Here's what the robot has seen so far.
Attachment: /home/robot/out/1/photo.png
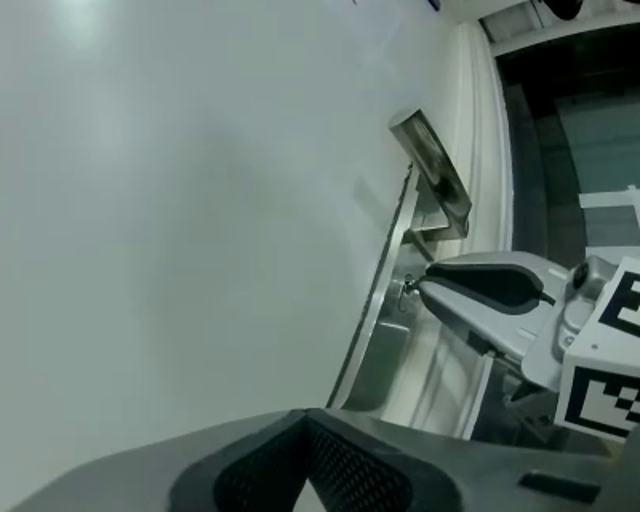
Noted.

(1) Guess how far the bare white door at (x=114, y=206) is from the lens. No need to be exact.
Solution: About 0.10 meters.
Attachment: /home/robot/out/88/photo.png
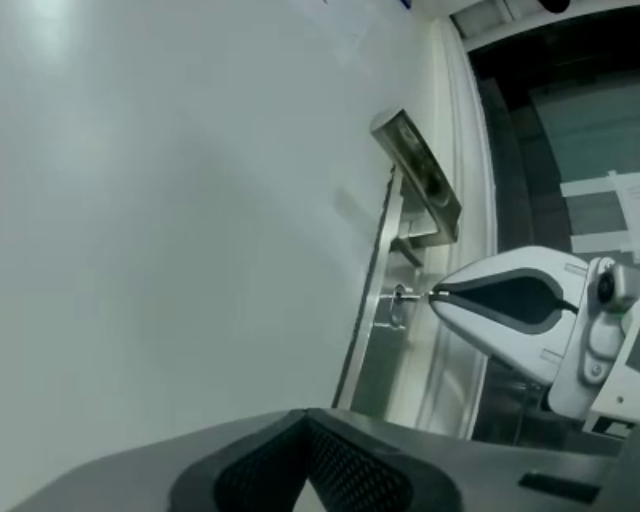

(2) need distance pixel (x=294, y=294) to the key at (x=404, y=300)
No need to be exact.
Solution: About 0.12 meters.
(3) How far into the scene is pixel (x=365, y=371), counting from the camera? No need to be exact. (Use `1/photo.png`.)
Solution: About 0.19 meters.
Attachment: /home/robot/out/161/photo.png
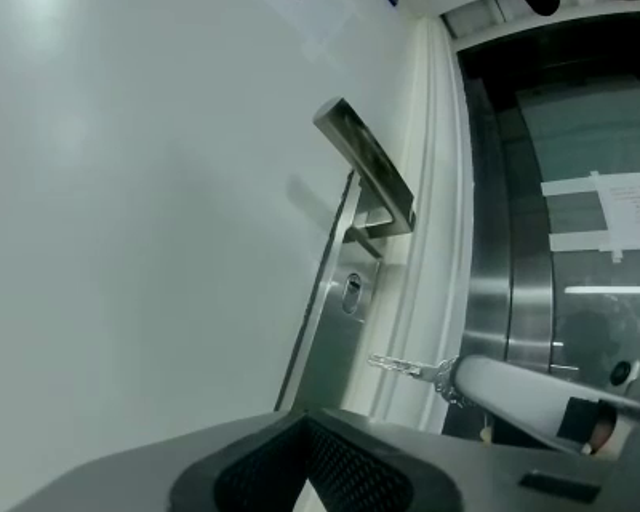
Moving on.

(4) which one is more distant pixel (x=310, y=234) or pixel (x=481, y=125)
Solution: Pixel (x=481, y=125).
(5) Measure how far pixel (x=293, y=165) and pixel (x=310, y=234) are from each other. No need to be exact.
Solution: About 0.06 meters.
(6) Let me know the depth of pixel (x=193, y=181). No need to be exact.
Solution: About 0.14 meters.
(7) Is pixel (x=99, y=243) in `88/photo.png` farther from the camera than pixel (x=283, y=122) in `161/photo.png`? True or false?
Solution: False.
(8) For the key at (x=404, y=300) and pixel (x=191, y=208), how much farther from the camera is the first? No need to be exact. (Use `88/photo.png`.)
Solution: About 0.10 meters.
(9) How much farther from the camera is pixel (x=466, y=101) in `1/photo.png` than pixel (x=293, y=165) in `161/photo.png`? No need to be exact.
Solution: 0.20 meters.
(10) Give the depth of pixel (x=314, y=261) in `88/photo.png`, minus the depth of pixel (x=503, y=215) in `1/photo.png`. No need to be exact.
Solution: -0.17 meters.
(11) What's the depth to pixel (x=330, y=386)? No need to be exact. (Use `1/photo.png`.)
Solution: About 0.18 meters.
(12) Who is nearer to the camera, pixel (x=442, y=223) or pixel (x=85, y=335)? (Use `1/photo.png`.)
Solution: Pixel (x=85, y=335).
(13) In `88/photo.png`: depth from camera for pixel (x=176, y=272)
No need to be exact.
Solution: About 0.11 meters.
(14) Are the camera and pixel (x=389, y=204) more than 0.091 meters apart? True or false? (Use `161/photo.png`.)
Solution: True.
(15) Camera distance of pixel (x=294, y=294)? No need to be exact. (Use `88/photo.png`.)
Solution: About 0.16 meters.
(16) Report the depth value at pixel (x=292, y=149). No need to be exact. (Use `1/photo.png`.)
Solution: About 0.18 meters.
